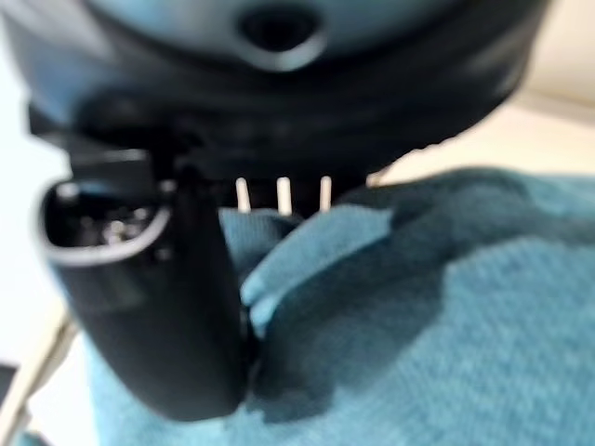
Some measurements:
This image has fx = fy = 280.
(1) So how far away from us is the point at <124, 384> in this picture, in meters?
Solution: About 0.072 m from the camera.
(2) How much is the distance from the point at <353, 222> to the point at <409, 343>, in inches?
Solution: Estimated: 1.7 in.
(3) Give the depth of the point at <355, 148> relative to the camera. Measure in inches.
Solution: I'd estimate 2.9 in.
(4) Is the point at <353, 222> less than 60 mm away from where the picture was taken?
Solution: No
